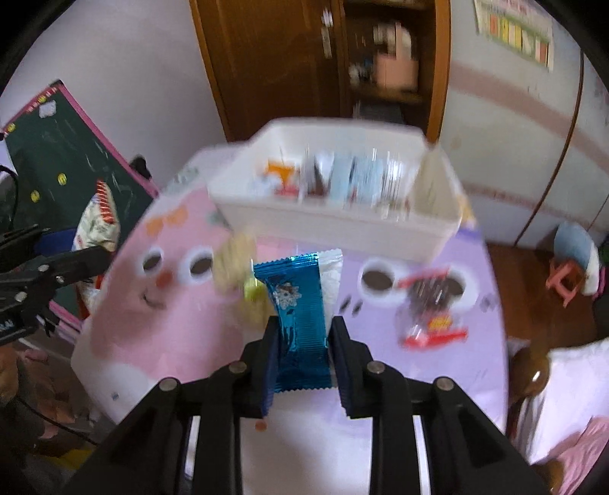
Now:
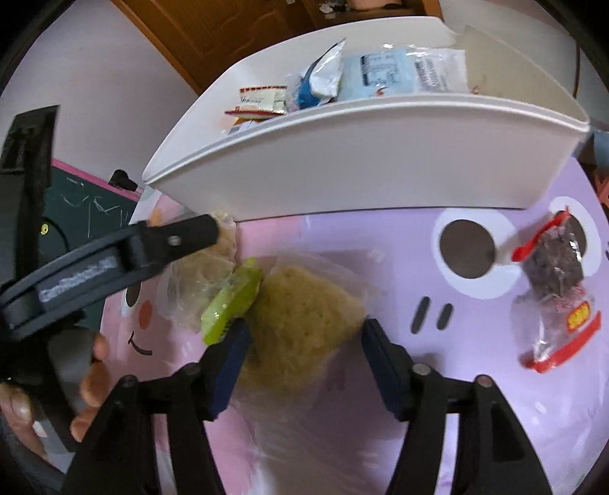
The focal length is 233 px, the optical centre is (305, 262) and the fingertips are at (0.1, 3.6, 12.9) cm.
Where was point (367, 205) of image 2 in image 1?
[331, 245]
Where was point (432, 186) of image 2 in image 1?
[366, 242]
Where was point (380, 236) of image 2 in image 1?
[334, 262]
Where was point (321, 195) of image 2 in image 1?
[308, 236]
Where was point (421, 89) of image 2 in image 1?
[379, 194]
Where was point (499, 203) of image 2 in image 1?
[405, 258]
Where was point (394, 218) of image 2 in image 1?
[344, 254]
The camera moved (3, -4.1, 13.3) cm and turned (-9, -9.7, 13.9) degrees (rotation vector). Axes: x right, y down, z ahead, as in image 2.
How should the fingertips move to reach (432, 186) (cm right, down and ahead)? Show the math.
Same point in image 1: (366, 242)
Lens distortion: too large to triangulate
Depth by eye: about 11.5 cm
Right of the camera: about 7.4 cm
Down from the camera: about -4.4 cm
Offset = (right, down, depth) - fingertips = (7.4, -4.4, 11.5) - (0.1, 3.6, 12.9) = (7.3, -8.0, -1.4) cm
Is that point where the fingertips would close? no
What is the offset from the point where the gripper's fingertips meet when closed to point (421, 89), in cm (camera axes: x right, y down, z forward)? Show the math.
Same point in image 1: (379, 194)
Lens distortion: too large to triangulate
Depth by eye: about 11.9 cm
Right of the camera: about 8.5 cm
Down from the camera: about -12.6 cm
Offset = (right, down, depth) - fingertips = (8.5, -12.6, 11.9) - (0.1, 3.6, 12.9) = (8.4, -16.2, -1.0) cm
Is that point where the fingertips would close? no
